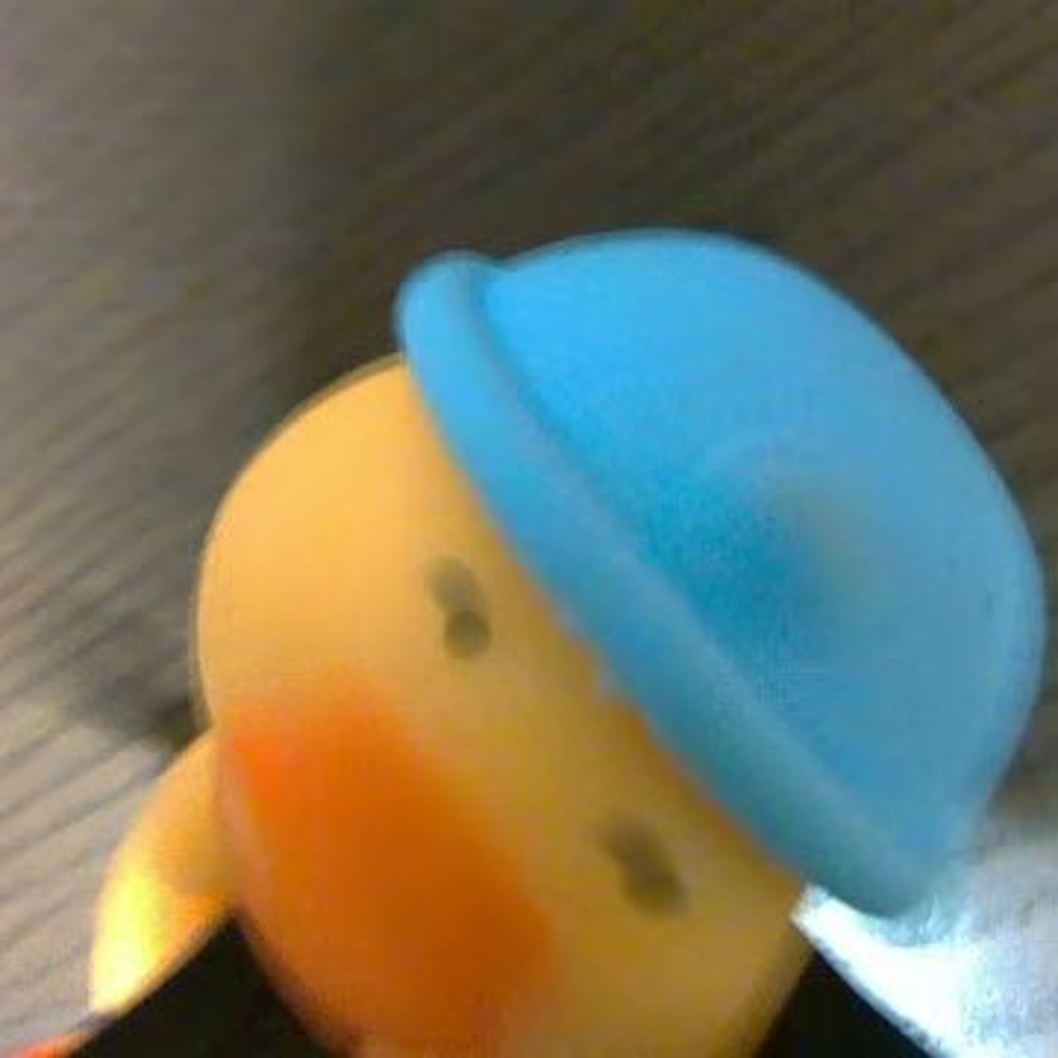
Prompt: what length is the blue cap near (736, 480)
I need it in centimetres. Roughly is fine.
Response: I make the blue cap near (736, 480) about 7 centimetres.

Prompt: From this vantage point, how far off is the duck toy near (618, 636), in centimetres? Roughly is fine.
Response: Roughly 7 centimetres from the viewpoint.

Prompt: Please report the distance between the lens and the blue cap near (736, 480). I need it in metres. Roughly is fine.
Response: I'd say 0.08 metres.

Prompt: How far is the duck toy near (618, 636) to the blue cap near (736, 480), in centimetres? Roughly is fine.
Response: About 2 centimetres, straight-line.

